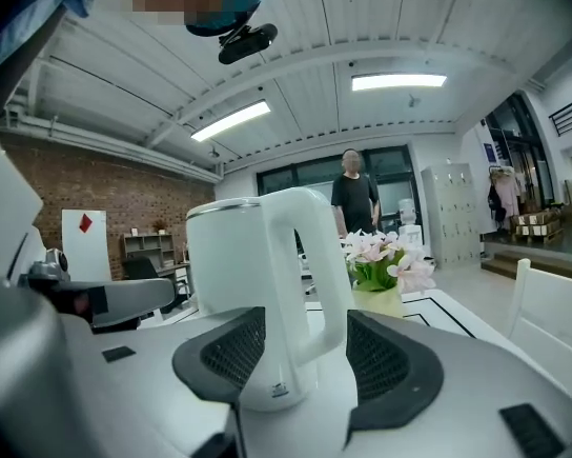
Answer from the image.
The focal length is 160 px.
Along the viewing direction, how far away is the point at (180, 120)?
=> 1.74m
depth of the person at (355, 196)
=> 1.51m
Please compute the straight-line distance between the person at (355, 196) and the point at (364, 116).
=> 2.01m
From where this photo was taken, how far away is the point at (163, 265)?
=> 2.33m
